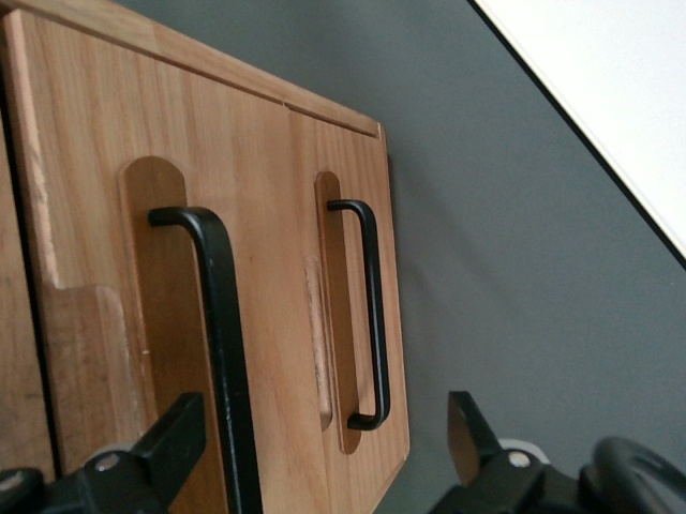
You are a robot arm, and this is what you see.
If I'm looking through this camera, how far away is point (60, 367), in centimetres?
Point (60, 367) sits about 12.9 cm away.
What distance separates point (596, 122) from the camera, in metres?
Around 0.319 m.
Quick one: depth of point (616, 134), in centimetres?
Approximately 31.4 cm.
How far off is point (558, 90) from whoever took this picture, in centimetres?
Approximately 32.9 cm.
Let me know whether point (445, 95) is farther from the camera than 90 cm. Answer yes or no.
No.
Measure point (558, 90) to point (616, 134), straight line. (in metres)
Just about 0.056 m.
